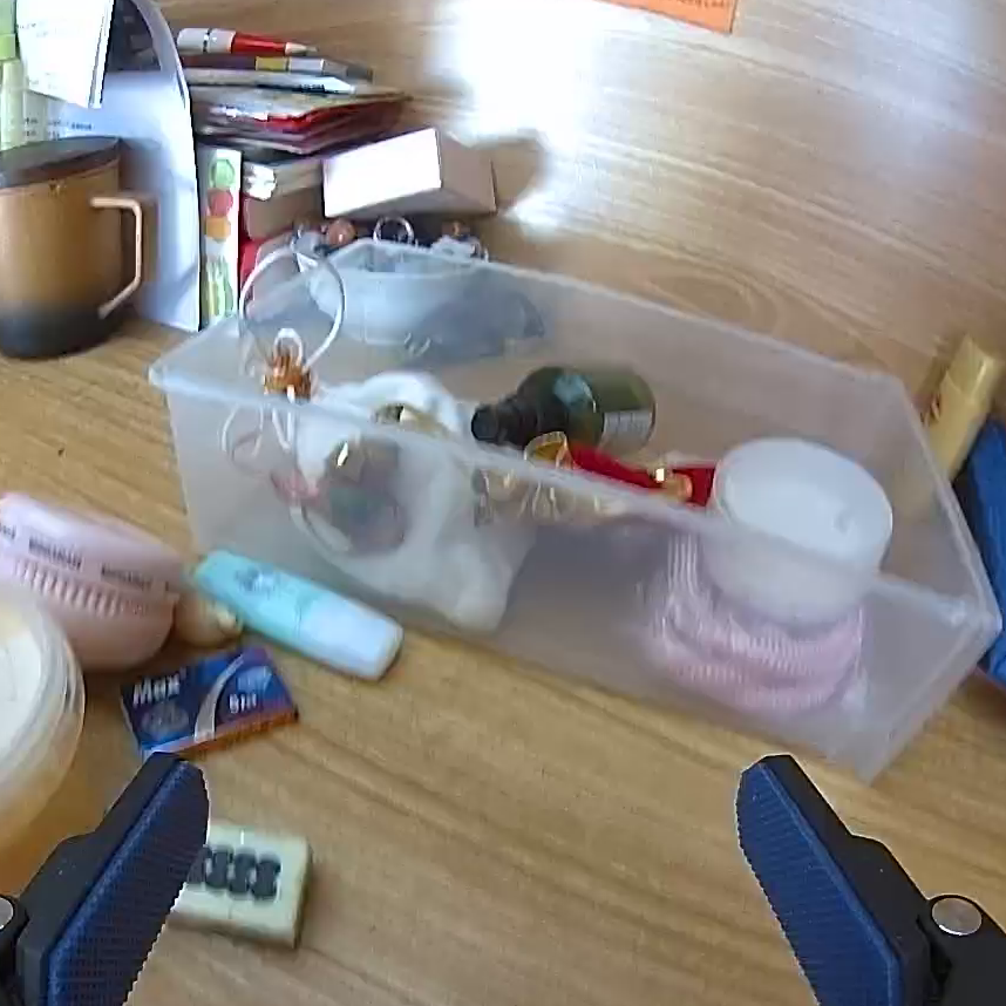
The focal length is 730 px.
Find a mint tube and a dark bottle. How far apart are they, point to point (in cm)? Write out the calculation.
Mint tube: at (303, 610), depth ≈ 21.4 cm
Dark bottle: at (579, 405), depth ≈ 26.4 cm
Gap across the image ≈ 11.7 cm
Depth gap = 26.4 − 21.4 = 5.0 cm
Total distance = √(gap across the image² + depth gap²) = √(11.7² + 5.0²) = 12.7 cm
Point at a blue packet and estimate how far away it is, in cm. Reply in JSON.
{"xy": [209, 704], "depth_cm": 19.3}
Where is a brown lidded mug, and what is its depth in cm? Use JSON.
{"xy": [51, 246], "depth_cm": 29.7}
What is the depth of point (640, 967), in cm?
15.7
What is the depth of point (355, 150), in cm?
35.3
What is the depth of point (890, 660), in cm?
17.6
